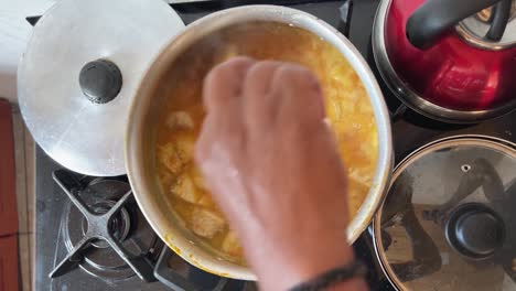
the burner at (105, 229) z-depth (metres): 0.785
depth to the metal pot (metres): 0.746
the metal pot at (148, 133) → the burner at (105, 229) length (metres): 0.114
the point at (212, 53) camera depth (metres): 0.750
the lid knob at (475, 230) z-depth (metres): 0.745
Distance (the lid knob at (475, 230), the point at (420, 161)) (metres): 0.086
